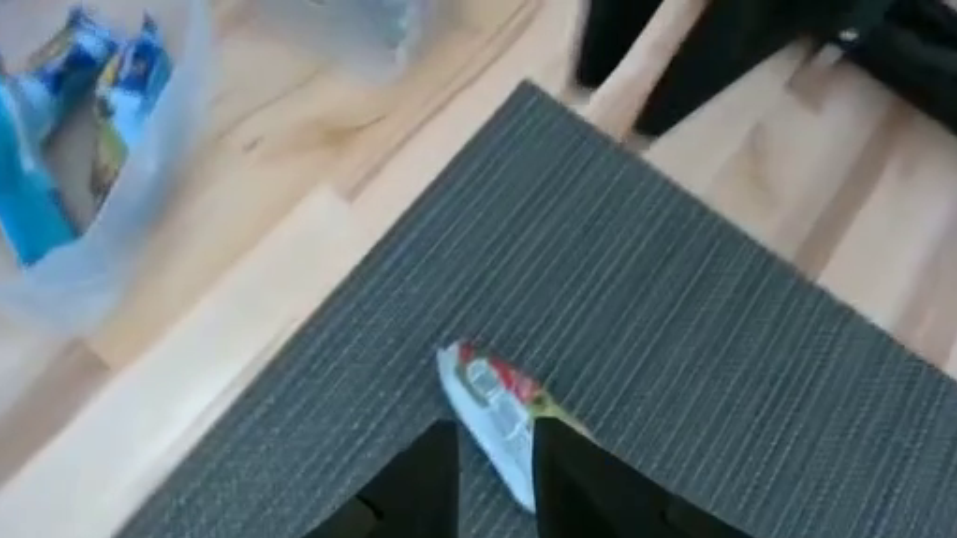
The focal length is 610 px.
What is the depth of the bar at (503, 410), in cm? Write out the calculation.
Actual size ≈ 4.2 cm
Edge pixels: (475, 441), (533, 380)
Apparent size = sqrt((533 - 475)^2 + (441 - 380)^2) = 84 px
Distance from the camera = focal length * actual size / apparent size = 610 * 4.2 / 84 = 30.5 cm
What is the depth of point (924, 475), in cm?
33.6
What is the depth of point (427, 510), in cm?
7.1
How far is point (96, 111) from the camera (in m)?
0.307
